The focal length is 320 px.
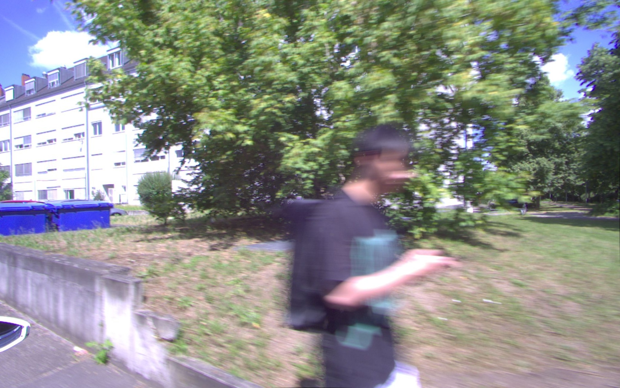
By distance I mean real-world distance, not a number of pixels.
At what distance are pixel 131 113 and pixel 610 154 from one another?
67.5ft

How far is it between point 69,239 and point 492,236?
7.19m

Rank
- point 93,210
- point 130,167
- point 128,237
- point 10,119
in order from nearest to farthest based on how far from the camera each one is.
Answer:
point 128,237
point 93,210
point 130,167
point 10,119

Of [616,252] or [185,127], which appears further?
[185,127]

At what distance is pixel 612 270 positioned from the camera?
4.07m

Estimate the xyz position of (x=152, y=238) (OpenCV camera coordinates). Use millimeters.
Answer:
(-2698, 632, 5404)

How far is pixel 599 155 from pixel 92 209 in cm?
2159

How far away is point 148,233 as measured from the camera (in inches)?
237

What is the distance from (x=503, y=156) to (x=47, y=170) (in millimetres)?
44035

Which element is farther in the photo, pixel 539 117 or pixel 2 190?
pixel 2 190

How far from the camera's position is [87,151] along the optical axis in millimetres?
31540

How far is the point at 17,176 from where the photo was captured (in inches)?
1513

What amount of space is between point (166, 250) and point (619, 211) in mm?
26661

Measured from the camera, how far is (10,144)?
39.2m

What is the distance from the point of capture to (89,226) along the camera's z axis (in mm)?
7747

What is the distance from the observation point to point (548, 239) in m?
5.95

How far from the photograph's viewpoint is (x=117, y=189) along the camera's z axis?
2870 cm

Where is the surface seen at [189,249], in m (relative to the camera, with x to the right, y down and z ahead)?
(-1.66, 0.65, 4.34)

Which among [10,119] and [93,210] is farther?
[10,119]

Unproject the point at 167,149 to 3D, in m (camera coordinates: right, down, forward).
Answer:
(-3.26, -1.11, 7.23)

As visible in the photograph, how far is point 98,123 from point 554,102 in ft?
118

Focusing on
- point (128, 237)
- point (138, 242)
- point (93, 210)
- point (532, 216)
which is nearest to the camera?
point (138, 242)

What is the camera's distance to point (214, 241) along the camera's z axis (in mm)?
4999
